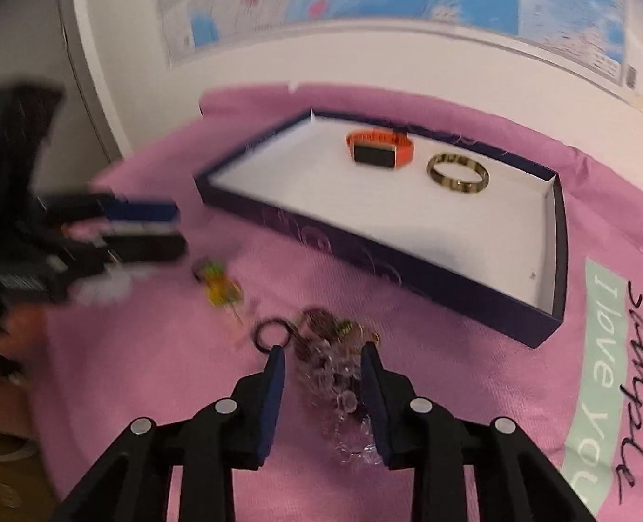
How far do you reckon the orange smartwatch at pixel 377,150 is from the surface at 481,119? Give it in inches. approx 6.3 in
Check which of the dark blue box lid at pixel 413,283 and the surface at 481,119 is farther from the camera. The surface at 481,119 is further.
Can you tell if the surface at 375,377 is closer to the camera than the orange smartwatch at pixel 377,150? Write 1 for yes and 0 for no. 1
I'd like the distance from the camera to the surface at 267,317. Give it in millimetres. Roughly 164 mm from the viewpoint.
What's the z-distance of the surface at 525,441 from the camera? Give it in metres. Looks like 0.050 m.
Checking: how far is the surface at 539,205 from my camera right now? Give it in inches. Estimated at 8.3 in.
